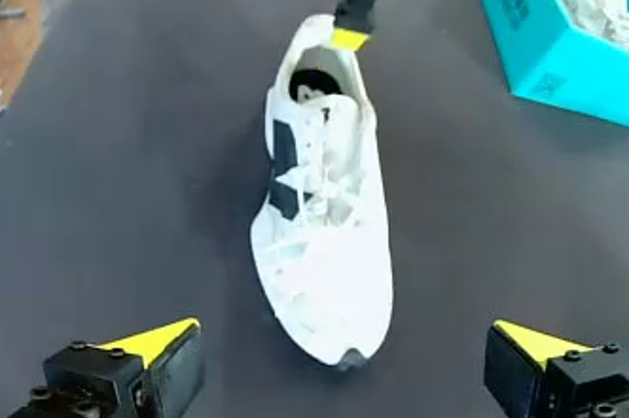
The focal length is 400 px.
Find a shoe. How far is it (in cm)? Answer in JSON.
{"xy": [332, 191], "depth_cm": 29.2}
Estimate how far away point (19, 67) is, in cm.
116.4
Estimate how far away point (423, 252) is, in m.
0.376
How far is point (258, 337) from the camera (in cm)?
31.0
